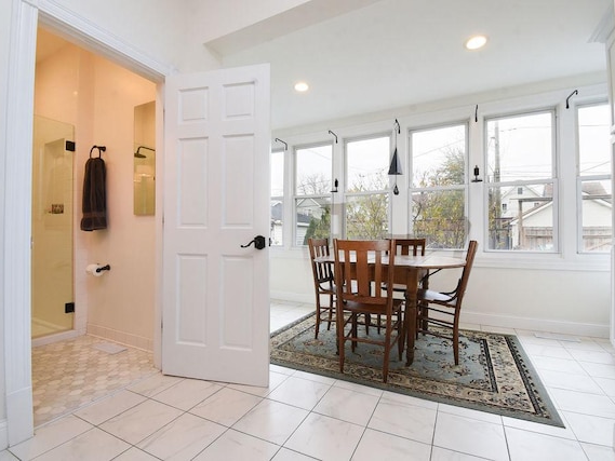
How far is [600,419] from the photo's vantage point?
167 centimetres

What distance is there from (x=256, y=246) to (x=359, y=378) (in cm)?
121

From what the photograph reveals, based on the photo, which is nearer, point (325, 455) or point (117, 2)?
point (325, 455)

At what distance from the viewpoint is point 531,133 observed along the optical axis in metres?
3.42

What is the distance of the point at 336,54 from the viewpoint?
2.82 meters

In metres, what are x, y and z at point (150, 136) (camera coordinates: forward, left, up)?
(2.59, 1.39, 0.83)

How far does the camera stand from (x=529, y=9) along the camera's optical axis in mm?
2220

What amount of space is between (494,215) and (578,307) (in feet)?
4.01

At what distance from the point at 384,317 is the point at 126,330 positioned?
2675 millimetres

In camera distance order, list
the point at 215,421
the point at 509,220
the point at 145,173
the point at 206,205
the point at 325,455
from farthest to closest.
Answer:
1. the point at 509,220
2. the point at 145,173
3. the point at 206,205
4. the point at 215,421
5. the point at 325,455

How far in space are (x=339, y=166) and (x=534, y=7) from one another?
261 centimetres

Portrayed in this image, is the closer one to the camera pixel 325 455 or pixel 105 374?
pixel 325 455

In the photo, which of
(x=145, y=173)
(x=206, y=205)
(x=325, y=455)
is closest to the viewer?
(x=325, y=455)

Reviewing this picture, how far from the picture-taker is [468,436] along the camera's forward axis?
153 centimetres

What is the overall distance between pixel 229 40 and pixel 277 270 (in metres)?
3.23

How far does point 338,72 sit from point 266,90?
1.47 meters

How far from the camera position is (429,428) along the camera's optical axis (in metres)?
1.59

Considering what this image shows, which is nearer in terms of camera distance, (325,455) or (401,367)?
(325,455)

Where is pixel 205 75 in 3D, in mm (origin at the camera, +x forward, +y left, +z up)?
(2109, 732, 1119)

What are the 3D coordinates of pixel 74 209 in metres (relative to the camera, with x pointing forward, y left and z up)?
(2.94, 2.36, 0.21)

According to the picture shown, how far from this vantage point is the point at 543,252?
130 inches

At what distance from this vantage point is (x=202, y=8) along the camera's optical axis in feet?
7.61

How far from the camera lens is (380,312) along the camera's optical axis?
217 cm
